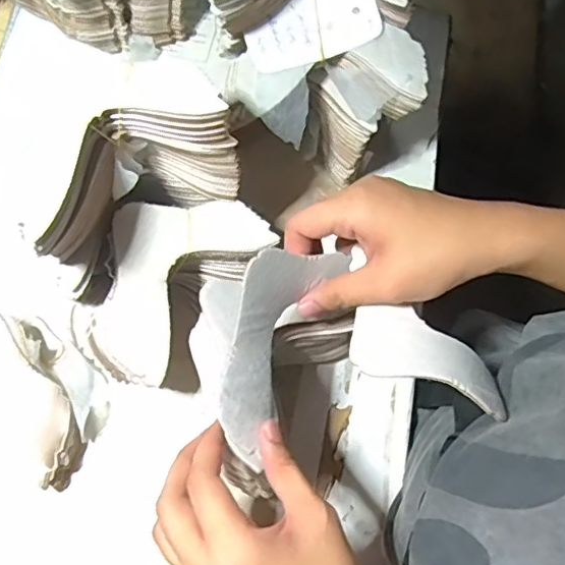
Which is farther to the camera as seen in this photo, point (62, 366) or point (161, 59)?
point (161, 59)

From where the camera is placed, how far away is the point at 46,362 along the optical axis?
0.484m

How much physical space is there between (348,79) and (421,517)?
320 millimetres

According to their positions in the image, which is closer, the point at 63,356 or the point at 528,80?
the point at 63,356

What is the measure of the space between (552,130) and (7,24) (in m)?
1.440

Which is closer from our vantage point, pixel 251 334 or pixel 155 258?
pixel 251 334

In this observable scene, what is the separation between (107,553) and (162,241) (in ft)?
0.807

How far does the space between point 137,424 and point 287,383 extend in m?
0.129

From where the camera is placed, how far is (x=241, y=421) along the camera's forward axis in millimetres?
348

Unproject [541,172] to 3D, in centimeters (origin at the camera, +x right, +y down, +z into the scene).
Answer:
(71.8, -30.5, 163.1)

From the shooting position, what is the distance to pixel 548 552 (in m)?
0.273

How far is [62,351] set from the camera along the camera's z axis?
1.598 ft

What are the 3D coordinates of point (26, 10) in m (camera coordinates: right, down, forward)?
(-0.258, -0.274, 0.584)

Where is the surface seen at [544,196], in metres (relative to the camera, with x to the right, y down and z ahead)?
(0.711, -0.232, 1.597)

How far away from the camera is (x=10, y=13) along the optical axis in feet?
1.928

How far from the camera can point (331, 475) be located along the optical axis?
0.466 metres

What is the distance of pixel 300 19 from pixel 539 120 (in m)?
1.371

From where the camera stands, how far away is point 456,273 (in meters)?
0.346

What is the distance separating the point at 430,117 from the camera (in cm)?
56.5

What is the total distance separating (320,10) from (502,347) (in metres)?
0.315

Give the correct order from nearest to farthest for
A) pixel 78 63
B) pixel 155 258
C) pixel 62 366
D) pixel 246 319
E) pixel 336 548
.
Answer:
pixel 336 548, pixel 246 319, pixel 155 258, pixel 62 366, pixel 78 63

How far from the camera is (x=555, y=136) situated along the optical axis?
5.257 feet

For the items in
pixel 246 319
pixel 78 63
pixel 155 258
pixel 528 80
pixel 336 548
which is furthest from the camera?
pixel 528 80
